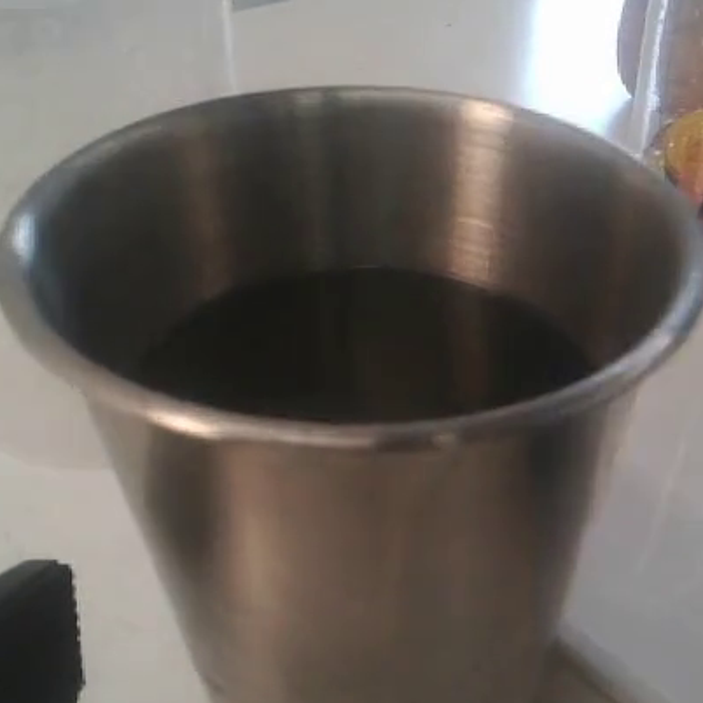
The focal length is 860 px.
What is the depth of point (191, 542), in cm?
9.8
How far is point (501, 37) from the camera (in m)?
0.570
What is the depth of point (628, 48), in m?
0.464
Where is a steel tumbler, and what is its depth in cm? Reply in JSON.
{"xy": [359, 473], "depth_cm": 8.0}
